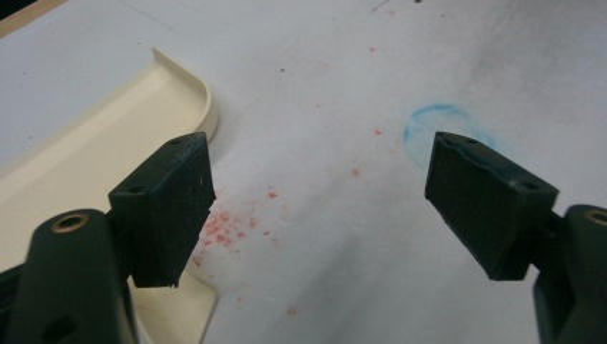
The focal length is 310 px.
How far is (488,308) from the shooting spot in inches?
4.82

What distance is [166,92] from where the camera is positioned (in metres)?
0.218

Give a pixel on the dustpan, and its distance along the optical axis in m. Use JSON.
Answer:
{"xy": [86, 156], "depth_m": 0.197}

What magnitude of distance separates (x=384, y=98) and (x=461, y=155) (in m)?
0.107

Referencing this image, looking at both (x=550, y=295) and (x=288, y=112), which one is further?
(x=288, y=112)

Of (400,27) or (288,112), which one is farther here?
(400,27)

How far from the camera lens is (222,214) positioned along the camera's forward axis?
0.162 metres

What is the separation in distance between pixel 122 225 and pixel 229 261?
8.0 cm

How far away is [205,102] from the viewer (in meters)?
0.197

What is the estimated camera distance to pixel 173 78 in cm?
21.9

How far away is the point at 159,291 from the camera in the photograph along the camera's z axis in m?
0.144

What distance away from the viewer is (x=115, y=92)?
225 millimetres

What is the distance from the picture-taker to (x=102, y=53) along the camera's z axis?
260mm

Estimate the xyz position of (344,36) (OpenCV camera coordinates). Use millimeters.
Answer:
(31, -97, 223)

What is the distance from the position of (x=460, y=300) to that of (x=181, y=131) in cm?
17.6

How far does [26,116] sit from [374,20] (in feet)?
0.883

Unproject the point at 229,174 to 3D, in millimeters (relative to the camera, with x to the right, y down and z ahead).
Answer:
(-41, 2, 175)

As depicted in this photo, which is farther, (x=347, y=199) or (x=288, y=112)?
(x=288, y=112)
